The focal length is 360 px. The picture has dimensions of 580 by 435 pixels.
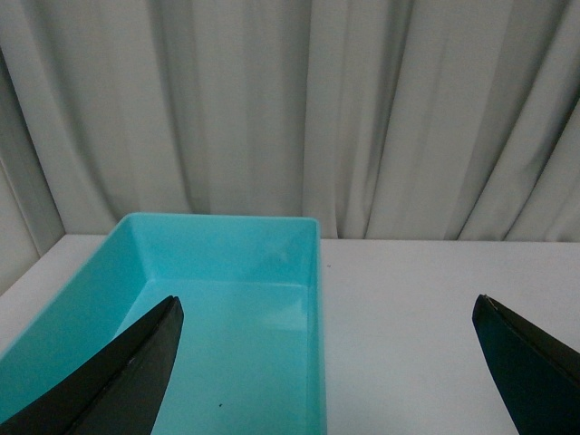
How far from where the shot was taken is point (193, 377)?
370 mm

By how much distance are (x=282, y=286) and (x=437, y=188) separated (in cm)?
26.8

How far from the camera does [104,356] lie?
7.3 cm

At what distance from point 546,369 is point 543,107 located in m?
0.505

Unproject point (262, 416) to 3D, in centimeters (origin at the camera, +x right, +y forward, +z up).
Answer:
(-2.6, 33.6, -18.1)

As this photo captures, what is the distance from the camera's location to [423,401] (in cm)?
35.6

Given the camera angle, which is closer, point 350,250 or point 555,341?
point 555,341

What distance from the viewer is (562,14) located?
41.1cm

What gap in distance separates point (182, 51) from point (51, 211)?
334mm

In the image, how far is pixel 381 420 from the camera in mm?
339

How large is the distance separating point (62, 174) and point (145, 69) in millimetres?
220

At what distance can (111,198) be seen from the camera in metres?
0.569

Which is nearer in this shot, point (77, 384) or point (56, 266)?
point (77, 384)

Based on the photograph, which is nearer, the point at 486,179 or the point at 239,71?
the point at 239,71

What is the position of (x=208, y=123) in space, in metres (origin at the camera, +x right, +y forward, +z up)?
(-0.106, 0.474, 0.130)

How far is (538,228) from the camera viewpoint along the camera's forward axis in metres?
0.582

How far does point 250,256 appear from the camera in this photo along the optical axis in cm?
47.4
